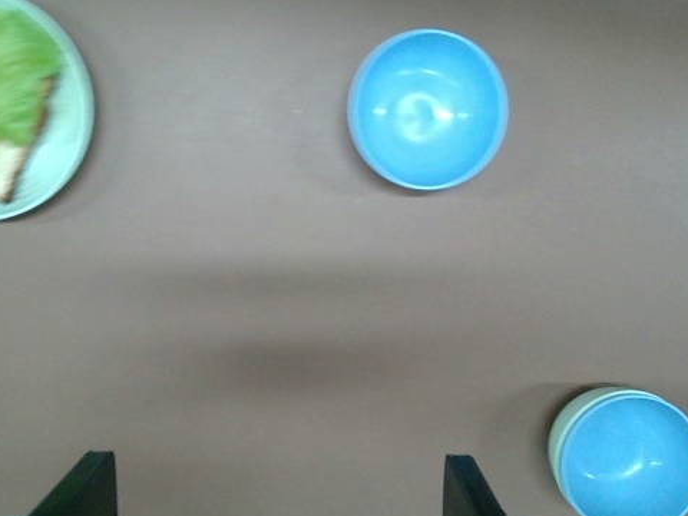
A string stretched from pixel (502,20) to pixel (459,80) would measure 8.1cm.
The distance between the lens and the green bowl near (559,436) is 54.5cm.
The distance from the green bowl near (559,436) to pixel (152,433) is 39.7cm.
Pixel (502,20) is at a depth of 52.9cm.
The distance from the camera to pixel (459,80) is 50.6cm.
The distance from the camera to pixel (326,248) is 53.6cm.
